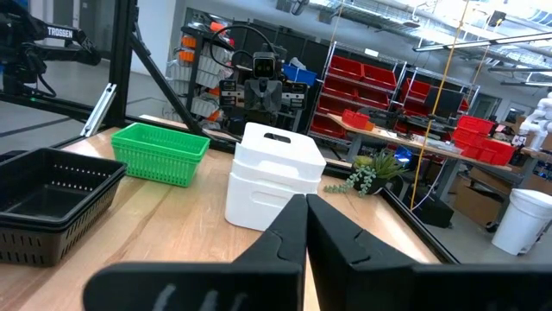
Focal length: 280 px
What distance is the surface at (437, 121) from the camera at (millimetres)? 3611 millimetres from the camera.
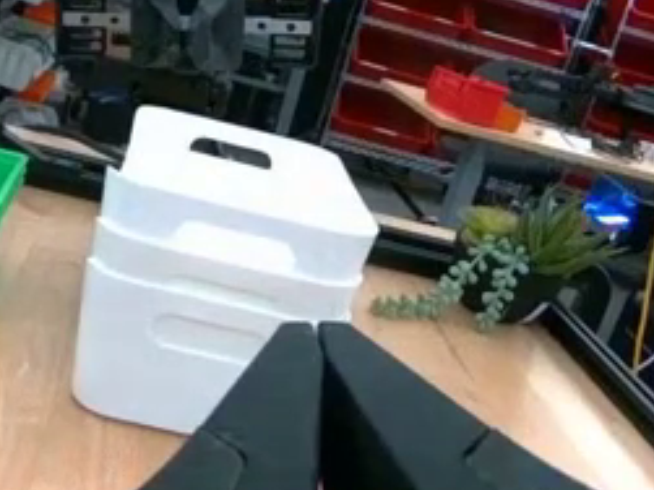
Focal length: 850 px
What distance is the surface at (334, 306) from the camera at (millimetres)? 405 millimetres from the camera.
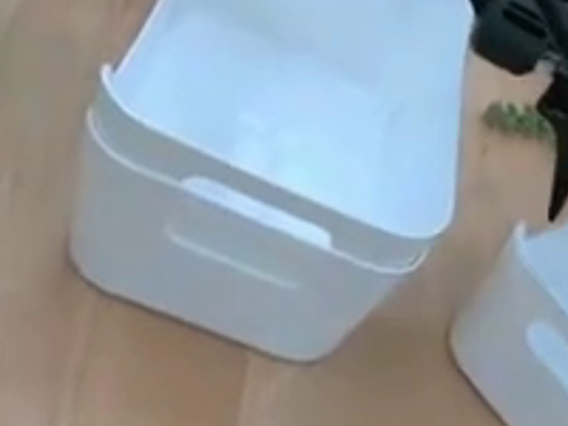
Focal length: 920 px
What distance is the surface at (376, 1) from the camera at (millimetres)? 468 millimetres from the camera.
